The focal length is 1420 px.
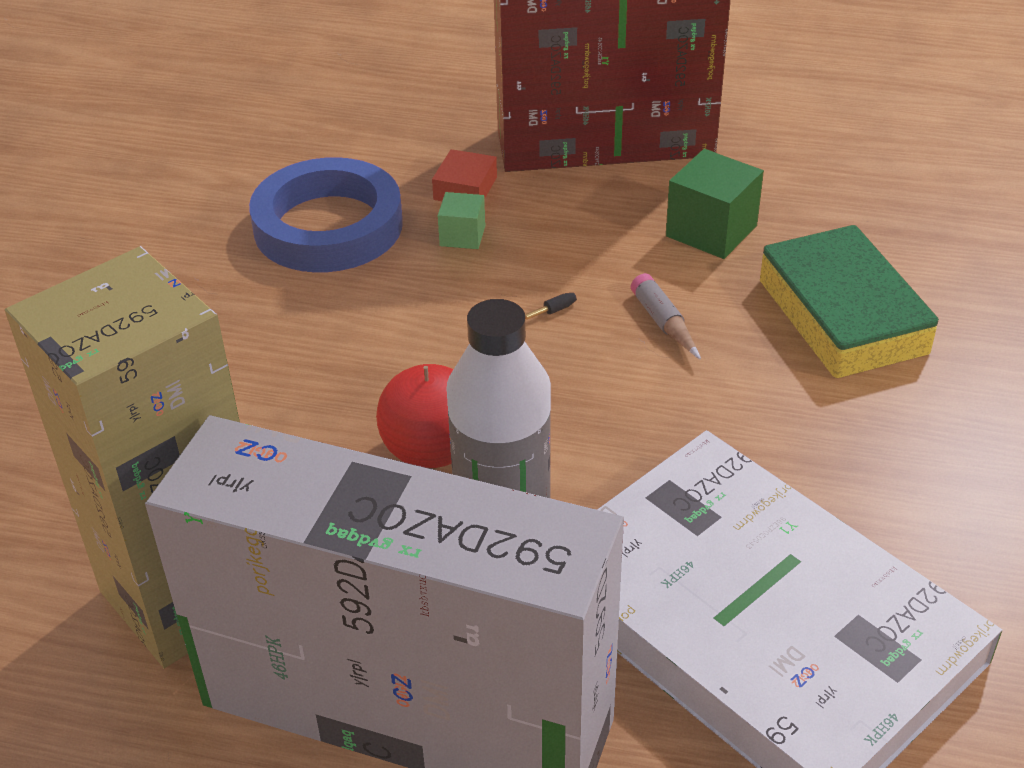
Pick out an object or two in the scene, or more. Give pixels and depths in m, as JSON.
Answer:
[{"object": "marker", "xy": [663, 311], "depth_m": 0.945}, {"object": "box", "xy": [123, 415], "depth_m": 0.645}]

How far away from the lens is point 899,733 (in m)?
0.700

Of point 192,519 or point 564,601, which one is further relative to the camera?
point 192,519

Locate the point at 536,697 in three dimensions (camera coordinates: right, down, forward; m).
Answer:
(0.011, 0.139, 0.631)

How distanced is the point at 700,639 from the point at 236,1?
829mm

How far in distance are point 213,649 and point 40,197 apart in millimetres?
516

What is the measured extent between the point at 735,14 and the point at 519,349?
0.653 meters

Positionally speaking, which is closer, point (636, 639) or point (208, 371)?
point (208, 371)

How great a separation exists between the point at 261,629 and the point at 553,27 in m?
0.526

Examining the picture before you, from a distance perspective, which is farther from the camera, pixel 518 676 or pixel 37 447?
pixel 37 447

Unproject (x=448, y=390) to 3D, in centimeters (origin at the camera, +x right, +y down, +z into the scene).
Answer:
(-3.4, 0.3, 75.3)

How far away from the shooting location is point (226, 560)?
2.109 ft

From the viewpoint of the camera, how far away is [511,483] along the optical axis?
0.769 meters

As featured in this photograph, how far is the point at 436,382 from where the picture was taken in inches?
32.85

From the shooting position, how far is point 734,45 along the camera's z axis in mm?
1230

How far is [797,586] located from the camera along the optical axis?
0.754 meters

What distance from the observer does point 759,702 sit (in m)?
0.701

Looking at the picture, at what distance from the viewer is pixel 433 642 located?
630mm
